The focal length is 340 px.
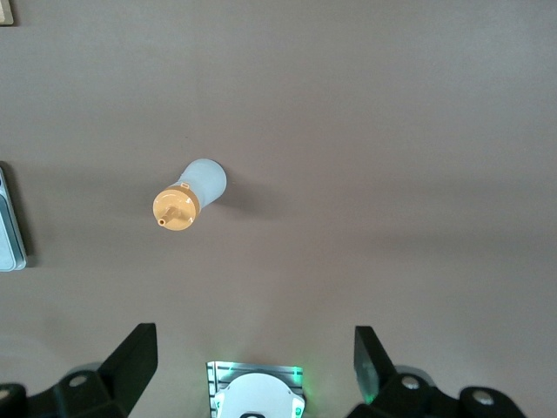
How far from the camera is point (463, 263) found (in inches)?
22.52

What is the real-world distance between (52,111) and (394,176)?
1.835 feet

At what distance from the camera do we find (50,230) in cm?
61.1

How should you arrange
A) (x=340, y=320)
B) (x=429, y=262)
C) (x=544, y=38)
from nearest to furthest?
(x=544, y=38), (x=429, y=262), (x=340, y=320)

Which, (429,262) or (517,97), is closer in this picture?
(517,97)

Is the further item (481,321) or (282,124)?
(481,321)

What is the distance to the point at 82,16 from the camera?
0.49 m

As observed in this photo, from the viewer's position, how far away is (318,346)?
65.1cm

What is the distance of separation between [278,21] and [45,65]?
0.36m

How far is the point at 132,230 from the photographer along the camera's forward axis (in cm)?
59.8

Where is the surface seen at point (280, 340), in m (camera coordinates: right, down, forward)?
(0.000, 0.252, 0.652)

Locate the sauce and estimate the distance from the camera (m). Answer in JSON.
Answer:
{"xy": [191, 196], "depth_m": 0.406}

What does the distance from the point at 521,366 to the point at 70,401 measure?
30.80 inches

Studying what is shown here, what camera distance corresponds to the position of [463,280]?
58.3cm

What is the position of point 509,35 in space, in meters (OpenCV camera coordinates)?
(0.314, -0.240, 0.458)

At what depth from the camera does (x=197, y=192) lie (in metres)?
0.43

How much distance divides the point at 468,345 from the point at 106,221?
702 mm

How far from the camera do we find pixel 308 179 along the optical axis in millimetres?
544
